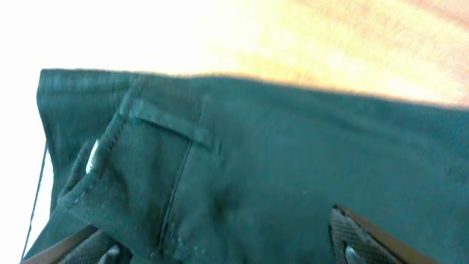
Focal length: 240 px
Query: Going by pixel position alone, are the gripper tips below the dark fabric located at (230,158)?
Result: yes
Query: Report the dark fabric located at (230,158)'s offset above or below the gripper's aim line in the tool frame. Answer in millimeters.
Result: down 27 millimeters
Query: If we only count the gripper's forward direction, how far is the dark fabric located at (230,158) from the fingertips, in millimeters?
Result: 87 millimeters
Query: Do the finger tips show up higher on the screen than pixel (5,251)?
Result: yes
